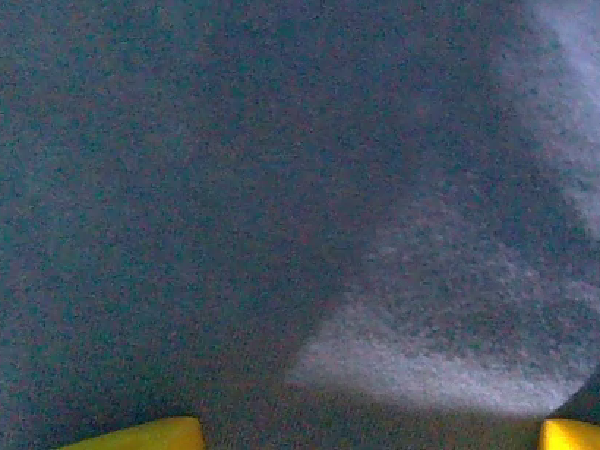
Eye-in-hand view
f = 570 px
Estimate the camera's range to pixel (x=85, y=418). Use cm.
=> 9.8
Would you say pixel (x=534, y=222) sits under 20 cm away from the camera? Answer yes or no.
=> Yes.
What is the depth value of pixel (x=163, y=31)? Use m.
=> 0.083
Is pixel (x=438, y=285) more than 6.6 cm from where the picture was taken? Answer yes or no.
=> Yes.
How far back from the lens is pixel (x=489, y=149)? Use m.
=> 0.081
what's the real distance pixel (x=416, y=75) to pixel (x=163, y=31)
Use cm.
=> 3.6
